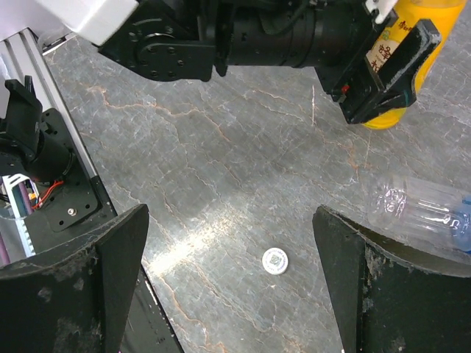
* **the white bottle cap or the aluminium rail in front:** the white bottle cap
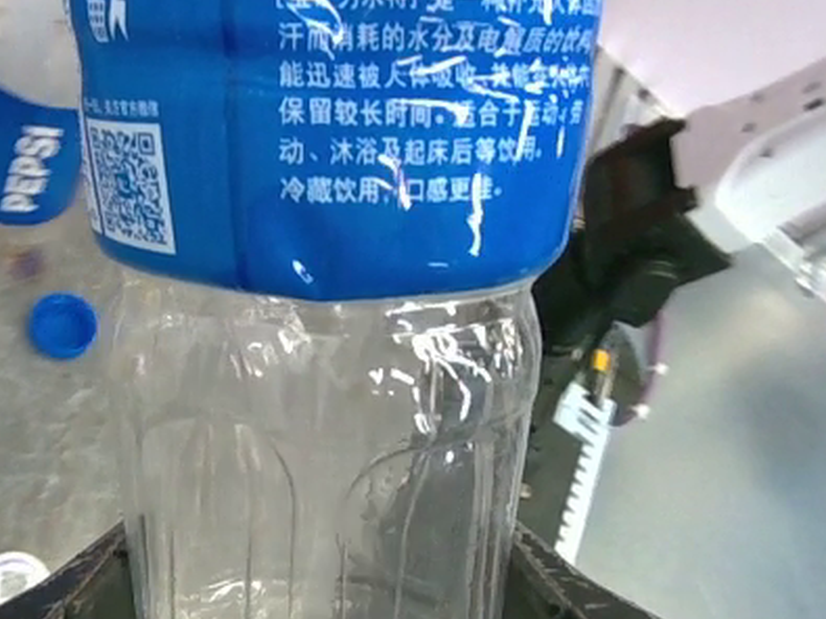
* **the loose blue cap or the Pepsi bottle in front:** the Pepsi bottle
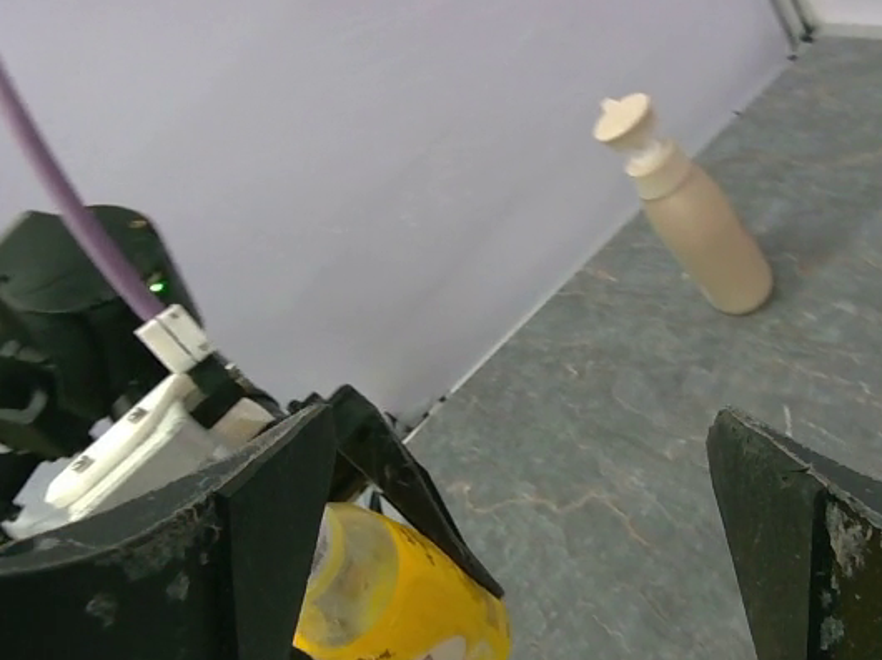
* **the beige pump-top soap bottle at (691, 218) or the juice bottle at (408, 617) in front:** the juice bottle
